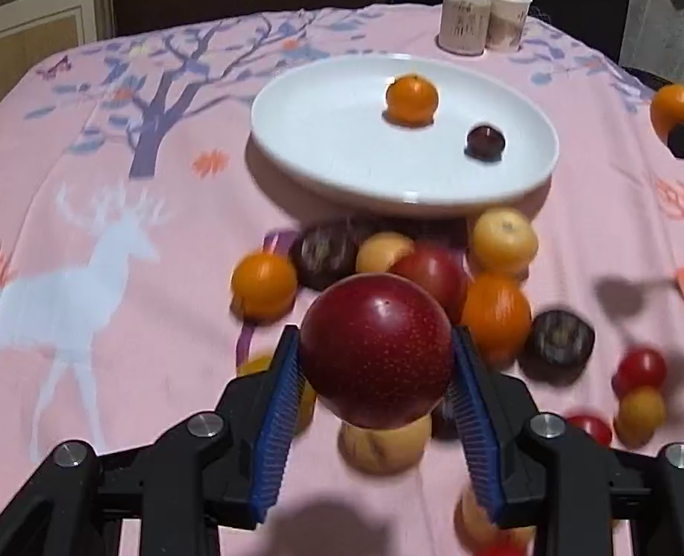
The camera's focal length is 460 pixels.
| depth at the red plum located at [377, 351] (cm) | 9.8 |
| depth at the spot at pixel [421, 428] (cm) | 18.8 |
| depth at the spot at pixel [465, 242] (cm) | 30.1 |
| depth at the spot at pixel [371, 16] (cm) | 62.9 |
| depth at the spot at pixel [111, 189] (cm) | 33.3 |
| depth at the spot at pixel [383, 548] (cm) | 17.2 |
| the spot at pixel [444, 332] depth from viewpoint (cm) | 10.6 |
